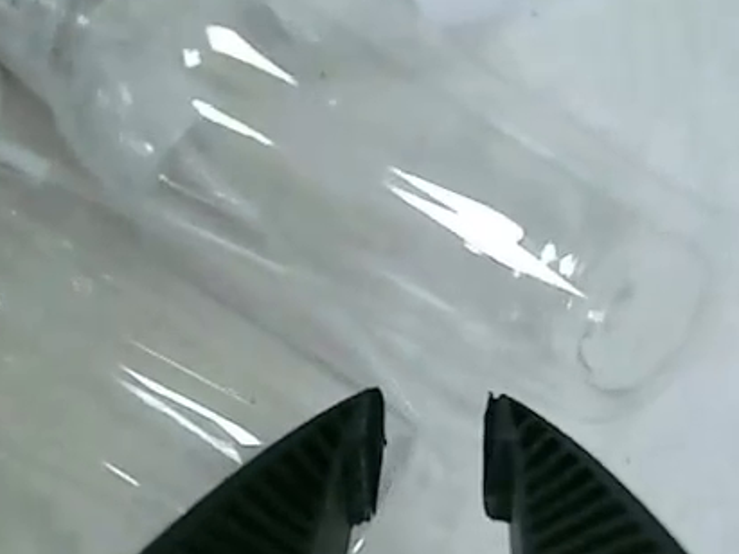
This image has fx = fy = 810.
The surface at (x=211, y=331) sits 17 centimetres from the camera.
The estimated depth of the surface at (x=311, y=508) from the camera is 11 centimetres.
The distance between the lens and the surface at (x=572, y=502) is 11 centimetres.
The distance of the surface at (x=311, y=508) from the surface at (x=169, y=328) is about 8 centimetres.
